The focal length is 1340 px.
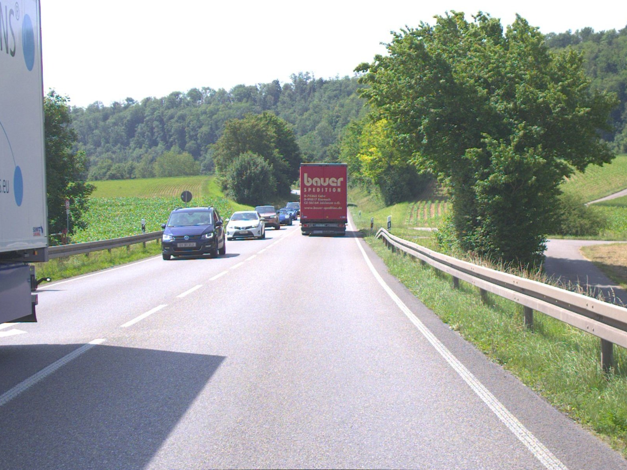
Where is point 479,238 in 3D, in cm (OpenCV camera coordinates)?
(547, 13, 4430)

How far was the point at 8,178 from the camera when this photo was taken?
13.2 metres

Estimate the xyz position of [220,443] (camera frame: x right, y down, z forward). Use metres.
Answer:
(-0.61, 1.35, 8.73)

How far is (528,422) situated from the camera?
984 cm

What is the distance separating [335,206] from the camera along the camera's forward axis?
236 feet

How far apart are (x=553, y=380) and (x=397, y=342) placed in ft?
12.7

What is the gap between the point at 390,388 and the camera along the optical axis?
1162cm

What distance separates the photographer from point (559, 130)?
45.7 metres

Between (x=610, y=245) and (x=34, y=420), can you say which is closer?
(x=34, y=420)

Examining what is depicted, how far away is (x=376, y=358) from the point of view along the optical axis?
45.5ft

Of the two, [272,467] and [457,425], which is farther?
[457,425]

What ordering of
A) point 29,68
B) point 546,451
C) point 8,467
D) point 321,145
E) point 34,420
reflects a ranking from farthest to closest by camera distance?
point 321,145 > point 29,68 > point 34,420 > point 546,451 > point 8,467

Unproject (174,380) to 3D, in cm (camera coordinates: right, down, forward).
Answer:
(-124, 129, 1196)

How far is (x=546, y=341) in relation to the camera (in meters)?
14.1

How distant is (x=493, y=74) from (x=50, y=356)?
110 ft

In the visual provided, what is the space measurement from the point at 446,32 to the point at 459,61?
15.5 feet

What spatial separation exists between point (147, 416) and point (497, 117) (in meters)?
35.7

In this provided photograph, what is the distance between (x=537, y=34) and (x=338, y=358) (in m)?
34.2

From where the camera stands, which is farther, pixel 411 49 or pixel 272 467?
pixel 411 49

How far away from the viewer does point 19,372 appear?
1252 cm

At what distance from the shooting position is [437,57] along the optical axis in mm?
45664

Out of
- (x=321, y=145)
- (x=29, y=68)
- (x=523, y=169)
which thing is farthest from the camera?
(x=321, y=145)

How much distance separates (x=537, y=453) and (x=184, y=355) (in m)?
6.11
